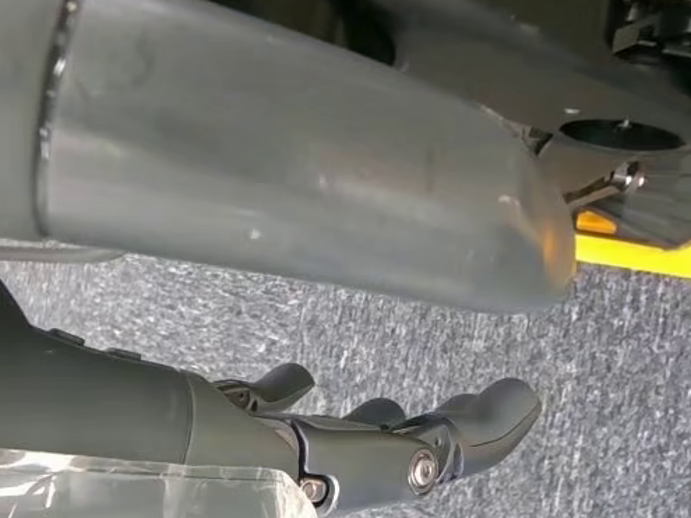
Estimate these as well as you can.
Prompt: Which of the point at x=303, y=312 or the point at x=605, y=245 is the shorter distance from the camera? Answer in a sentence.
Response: It looks like the point at x=605, y=245 is nearer.

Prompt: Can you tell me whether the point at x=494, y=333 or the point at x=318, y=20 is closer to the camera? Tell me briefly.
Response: The point at x=318, y=20, by the look of it.

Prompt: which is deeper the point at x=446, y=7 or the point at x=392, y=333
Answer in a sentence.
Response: It would be the point at x=392, y=333.

